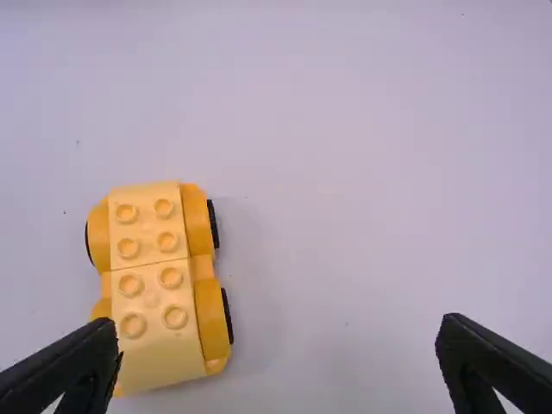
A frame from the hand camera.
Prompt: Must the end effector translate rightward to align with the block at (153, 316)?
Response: no

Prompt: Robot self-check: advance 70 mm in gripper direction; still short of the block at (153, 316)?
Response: no

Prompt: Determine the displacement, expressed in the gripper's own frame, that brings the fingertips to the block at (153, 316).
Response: left by 50 mm, down by 24 mm, forward by 32 mm

